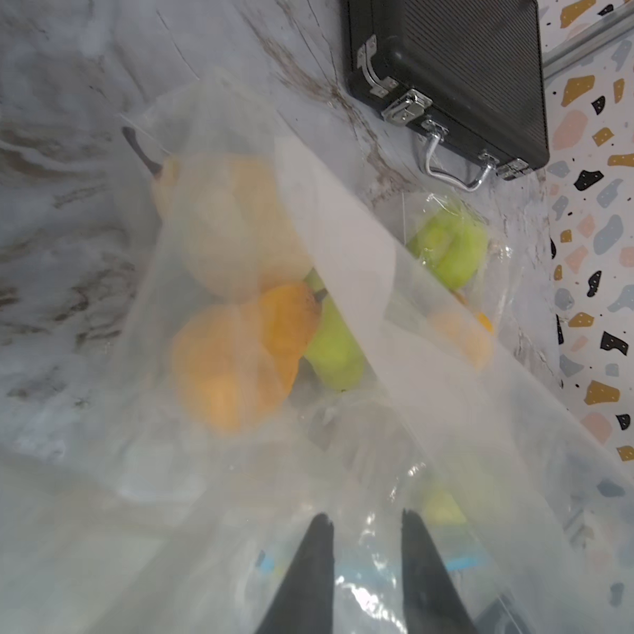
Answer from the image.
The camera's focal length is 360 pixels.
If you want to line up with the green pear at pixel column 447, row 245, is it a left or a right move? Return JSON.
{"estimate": "right"}

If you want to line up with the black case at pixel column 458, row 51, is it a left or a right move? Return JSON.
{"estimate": "right"}

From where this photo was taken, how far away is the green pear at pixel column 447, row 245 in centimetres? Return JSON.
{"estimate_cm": 29.8}

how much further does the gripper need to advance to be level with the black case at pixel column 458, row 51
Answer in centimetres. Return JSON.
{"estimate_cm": 32.9}

